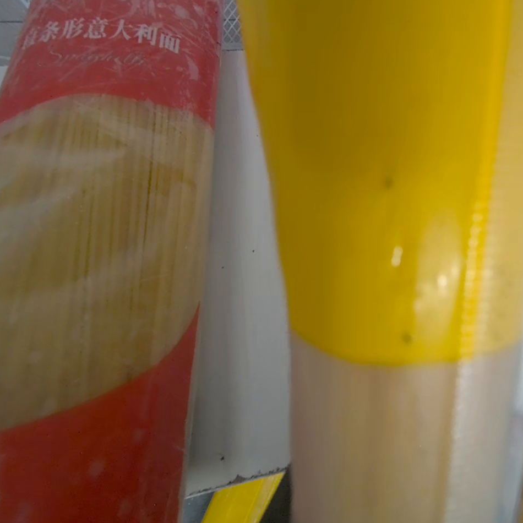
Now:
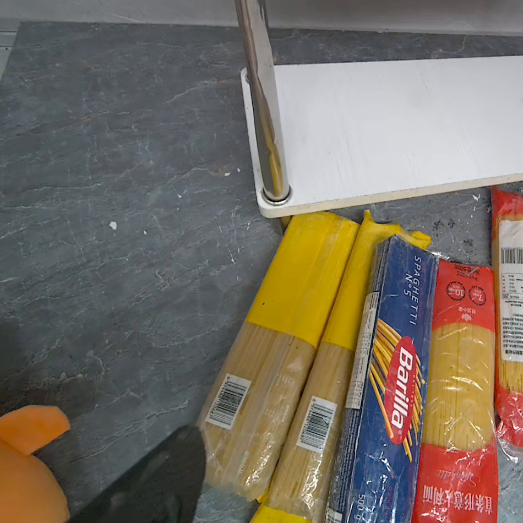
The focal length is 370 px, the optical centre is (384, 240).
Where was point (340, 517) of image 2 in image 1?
out of view
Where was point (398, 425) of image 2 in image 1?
out of view
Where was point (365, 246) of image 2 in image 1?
hidden
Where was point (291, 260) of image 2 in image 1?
[225, 512]
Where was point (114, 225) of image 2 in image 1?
hidden
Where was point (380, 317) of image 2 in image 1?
out of view
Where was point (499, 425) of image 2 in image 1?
out of view
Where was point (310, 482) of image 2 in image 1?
out of view
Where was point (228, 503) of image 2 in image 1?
out of view
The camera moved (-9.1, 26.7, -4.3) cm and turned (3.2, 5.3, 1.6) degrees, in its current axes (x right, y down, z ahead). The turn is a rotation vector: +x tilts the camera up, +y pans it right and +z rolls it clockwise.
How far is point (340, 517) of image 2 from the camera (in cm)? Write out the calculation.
Same point in image 1: out of view, so can't triangulate
Depth by eye ≈ 27.9 cm
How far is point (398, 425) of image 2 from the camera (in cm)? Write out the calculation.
Same point in image 1: out of view, so can't triangulate
Depth by eye ≈ 30.9 cm
